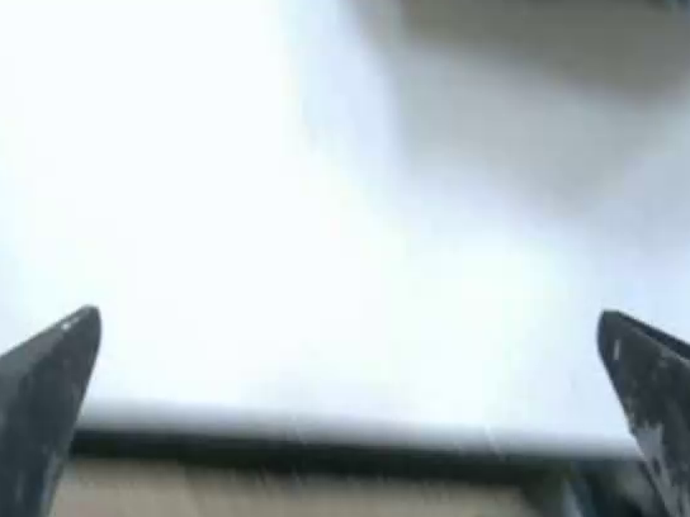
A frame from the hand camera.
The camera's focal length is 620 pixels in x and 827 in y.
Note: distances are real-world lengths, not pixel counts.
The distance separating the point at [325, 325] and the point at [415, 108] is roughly 6 inches.
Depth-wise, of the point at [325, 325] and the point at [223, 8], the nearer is the point at [223, 8].
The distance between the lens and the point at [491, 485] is 26 inches.
